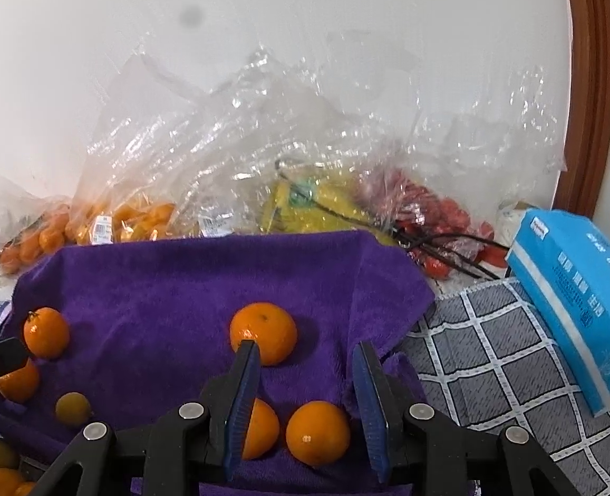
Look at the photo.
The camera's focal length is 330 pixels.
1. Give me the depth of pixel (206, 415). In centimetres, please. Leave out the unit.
7.3
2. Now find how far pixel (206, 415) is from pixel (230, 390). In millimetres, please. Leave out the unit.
14
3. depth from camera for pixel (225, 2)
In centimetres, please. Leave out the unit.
29.1
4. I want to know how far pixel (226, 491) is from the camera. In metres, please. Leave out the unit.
0.105
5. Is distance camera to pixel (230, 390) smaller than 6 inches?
yep
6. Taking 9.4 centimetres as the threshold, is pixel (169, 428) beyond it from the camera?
nope
